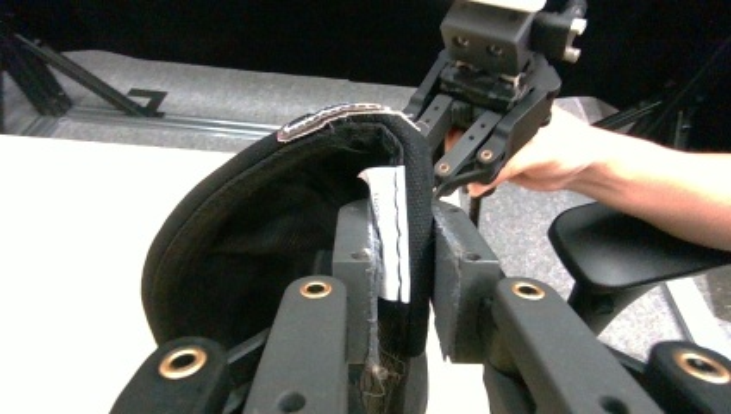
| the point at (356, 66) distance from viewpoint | 128.6 cm |
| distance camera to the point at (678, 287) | 110.2 cm |
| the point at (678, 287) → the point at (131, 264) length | 138.6 cm |
